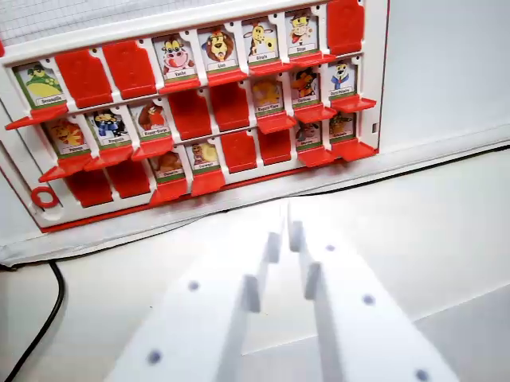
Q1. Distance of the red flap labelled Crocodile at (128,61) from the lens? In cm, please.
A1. 19.5 cm.

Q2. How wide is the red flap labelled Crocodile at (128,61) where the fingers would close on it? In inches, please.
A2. 1.1 in.

